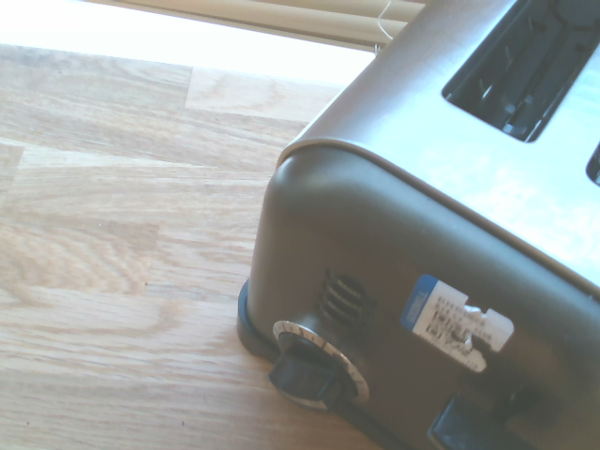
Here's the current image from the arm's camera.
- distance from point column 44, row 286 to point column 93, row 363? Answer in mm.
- 59 mm.
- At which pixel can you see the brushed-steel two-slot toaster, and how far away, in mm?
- column 403, row 244, 186 mm
